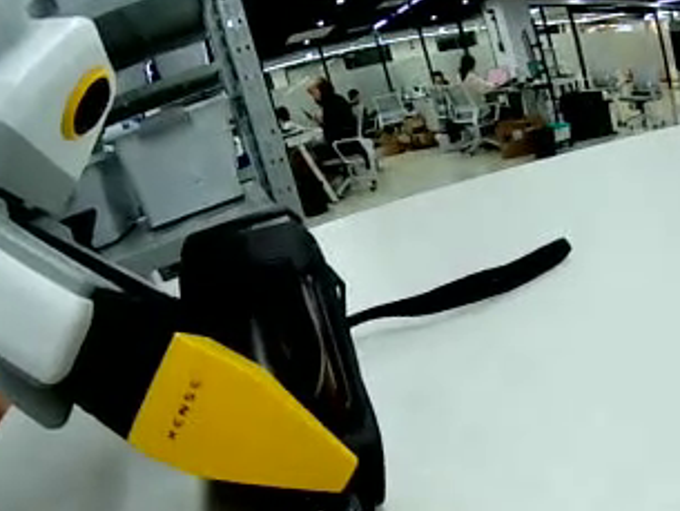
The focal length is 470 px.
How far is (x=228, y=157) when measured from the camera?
1.093 metres

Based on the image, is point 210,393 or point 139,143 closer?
point 210,393

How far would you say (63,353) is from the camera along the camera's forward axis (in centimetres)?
8.4

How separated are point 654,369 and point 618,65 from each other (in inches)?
254.96

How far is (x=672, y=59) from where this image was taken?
4.852 metres

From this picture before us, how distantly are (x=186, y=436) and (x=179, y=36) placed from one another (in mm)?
1404

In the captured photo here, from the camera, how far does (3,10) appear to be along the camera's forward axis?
0.100 metres

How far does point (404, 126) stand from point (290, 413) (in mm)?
5710

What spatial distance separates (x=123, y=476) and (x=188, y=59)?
218.4 centimetres

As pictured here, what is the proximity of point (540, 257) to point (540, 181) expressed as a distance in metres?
0.228

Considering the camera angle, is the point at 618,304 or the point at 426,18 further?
the point at 426,18

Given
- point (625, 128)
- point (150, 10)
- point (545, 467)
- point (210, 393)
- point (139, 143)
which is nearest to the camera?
point (210, 393)

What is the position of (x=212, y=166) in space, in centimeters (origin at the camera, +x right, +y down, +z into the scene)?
(-30.0, -21.6, 108.4)

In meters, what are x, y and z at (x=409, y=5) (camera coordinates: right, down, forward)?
(0.891, -3.236, 5.439)

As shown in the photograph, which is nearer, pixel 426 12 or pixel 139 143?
pixel 139 143

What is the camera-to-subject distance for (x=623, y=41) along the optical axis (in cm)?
493.8

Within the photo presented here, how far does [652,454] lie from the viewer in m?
0.109

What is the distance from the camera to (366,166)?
14.496 feet

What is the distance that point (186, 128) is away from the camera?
1038 mm

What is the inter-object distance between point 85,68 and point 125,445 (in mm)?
164

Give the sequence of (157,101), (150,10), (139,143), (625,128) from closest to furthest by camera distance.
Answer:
(150,10) < (139,143) < (157,101) < (625,128)

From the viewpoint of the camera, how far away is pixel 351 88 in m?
5.536

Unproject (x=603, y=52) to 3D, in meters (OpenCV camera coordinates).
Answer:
(3.355, -2.680, 4.986)
